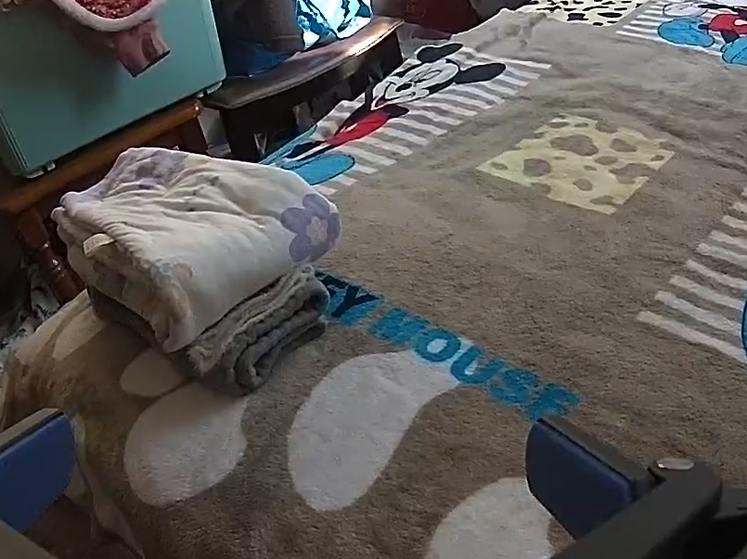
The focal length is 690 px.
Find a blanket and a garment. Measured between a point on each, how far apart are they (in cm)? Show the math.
Blanket: pixel (725, 208), depth ≈ 47.7 cm
Garment: pixel (178, 236), depth ≈ 44.3 cm
Gap across the image ≈ 41.8 cm
Depth gap = 47.7 - 44.3 = 3.4 cm
Total distance = √(gap across the image² + depth gap²) = √(41.8² + 3.4²) = 41.9 cm
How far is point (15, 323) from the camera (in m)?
1.226
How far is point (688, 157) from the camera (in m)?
0.545
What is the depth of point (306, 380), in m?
0.443
